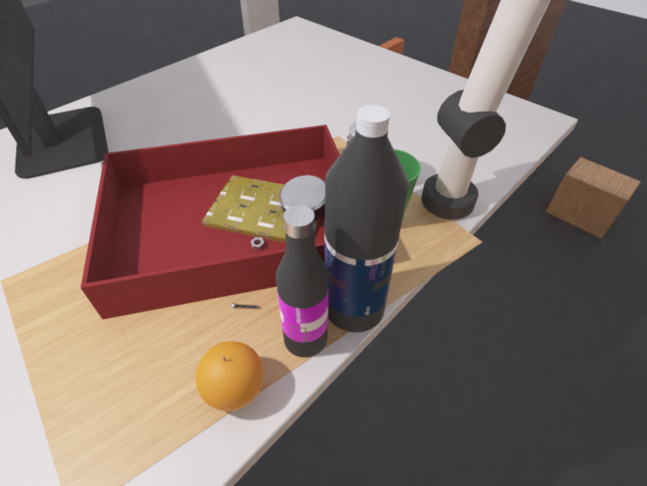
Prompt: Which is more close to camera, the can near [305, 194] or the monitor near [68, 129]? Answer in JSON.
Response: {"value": "can"}

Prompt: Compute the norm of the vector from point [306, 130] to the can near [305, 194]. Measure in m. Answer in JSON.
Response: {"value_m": 0.164}

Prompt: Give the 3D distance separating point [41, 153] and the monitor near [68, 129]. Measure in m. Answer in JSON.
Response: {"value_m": 0.090}

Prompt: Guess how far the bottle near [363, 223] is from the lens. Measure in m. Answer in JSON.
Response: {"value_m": 0.433}

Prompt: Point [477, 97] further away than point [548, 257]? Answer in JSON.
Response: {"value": false}

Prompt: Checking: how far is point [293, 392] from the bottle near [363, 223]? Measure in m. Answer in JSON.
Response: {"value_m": 0.243}

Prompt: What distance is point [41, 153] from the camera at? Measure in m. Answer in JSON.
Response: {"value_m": 0.854}

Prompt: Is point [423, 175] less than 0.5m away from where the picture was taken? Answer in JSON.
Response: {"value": false}

